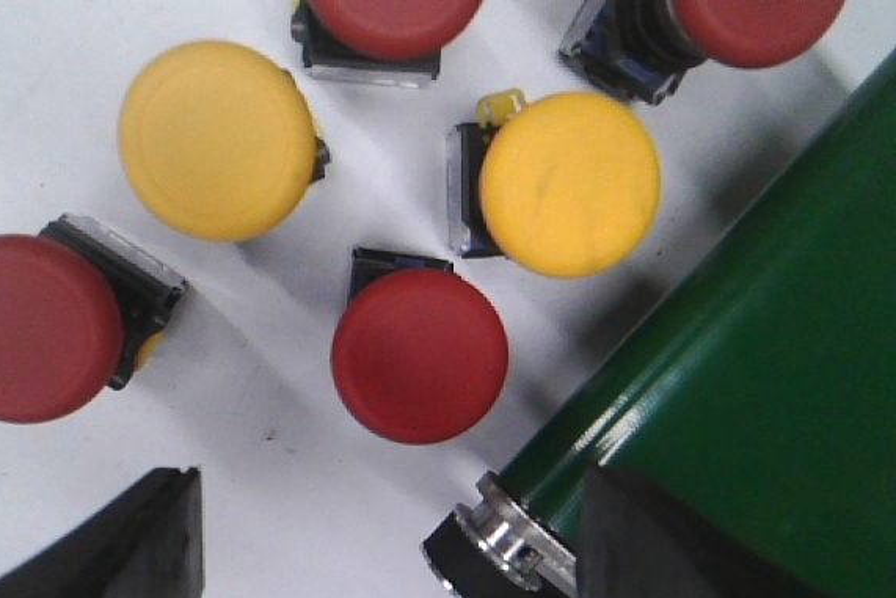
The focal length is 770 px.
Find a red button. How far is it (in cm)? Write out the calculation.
Position in the image: (22, 336)
Edge pixels: (21, 236), (21, 421)
Span in the image = 421 - 236 = 185 px
Real span ~ 3.8 cm
Distance = focal length * real span / span in the image = 770 * 3.8 / 185 = 15.8 cm
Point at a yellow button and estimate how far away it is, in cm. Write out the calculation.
Position in the image: (217, 140)
Edge pixels: (218, 41), (218, 239)
Span in the image = 239 - 41 = 198 px
Real span ~ 3.8 cm
Distance = focal length * real span / span in the image = 770 * 3.8 / 198 = 14.8 cm
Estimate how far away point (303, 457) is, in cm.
24.4
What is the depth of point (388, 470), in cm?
24.7
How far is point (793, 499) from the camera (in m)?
0.186
